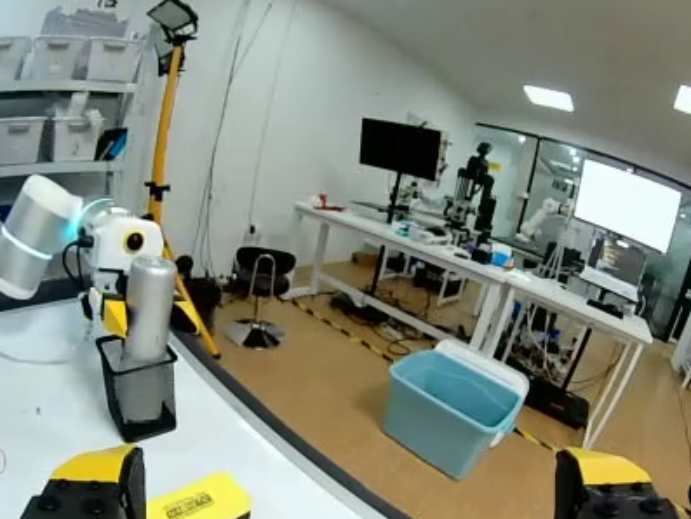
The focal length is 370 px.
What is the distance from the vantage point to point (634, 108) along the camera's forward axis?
115.60 inches

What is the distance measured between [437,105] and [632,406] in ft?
14.039

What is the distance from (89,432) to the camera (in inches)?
12.11

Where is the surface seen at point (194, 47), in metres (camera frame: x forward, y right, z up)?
(2.169, -1.079, 1.548)

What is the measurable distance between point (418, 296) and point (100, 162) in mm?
2929

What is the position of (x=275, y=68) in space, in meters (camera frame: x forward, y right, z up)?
(2.738, -0.577, 1.602)

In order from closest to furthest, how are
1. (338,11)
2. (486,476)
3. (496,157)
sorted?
(486,476) < (338,11) < (496,157)

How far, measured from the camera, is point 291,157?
3.161 meters

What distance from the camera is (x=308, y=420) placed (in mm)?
1550

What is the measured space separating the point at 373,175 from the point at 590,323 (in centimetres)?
306.6

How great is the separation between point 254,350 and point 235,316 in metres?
0.474

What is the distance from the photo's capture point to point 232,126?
2.633m

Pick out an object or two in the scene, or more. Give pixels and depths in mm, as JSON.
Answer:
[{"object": "eraser", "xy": [199, 512], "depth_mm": 237}]

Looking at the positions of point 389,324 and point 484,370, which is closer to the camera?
point 484,370

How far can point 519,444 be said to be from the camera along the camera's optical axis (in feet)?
5.037

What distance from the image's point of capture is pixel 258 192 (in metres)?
3.003

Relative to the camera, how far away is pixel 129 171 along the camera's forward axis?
210.1 centimetres
